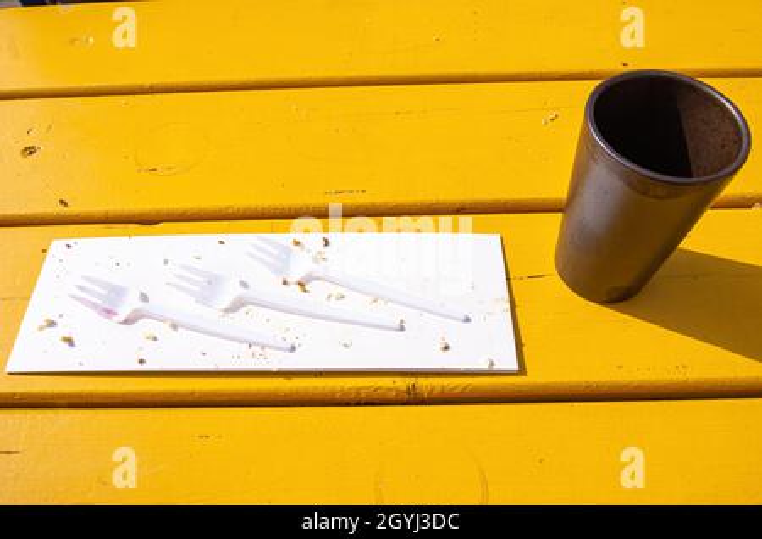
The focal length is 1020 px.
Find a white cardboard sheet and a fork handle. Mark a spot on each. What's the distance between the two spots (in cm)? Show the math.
White cardboard sheet: at (312, 341), depth ≈ 53.8 cm
Fork handle: at (315, 309), depth ≈ 54.8 cm
Offset across the image ≈ 1.7 cm
Depth offset = 54.8 - 53.8 = 1.0 cm
Straight-line distance = √(offset across the image² + depth offset²) = √(1.7² + 1.0²) = 2.0 cm
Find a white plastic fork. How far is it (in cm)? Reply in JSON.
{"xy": [261, 297], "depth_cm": 55.3}
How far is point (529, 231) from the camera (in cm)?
58.4
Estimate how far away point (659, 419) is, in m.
0.516
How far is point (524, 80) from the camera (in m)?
0.670
